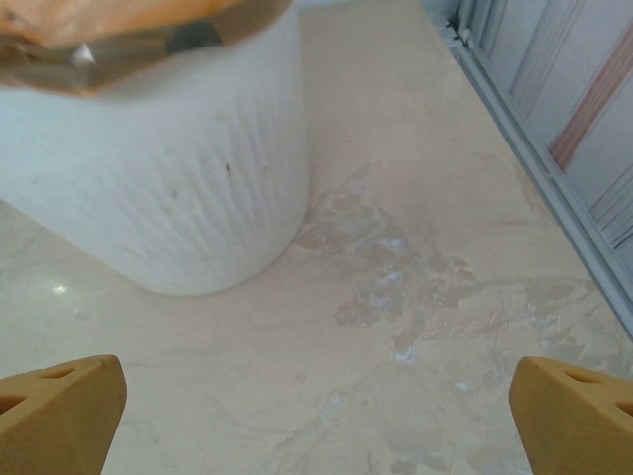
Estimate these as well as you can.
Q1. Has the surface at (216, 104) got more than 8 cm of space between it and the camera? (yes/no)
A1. yes

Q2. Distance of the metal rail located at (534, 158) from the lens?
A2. approximately 42.6 cm

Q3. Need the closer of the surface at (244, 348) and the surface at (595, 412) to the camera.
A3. the surface at (595, 412)

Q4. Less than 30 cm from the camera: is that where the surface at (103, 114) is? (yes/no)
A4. yes

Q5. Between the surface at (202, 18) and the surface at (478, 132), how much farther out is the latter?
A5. approximately 27.4 cm

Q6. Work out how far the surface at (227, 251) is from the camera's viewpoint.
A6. approximately 29.9 cm

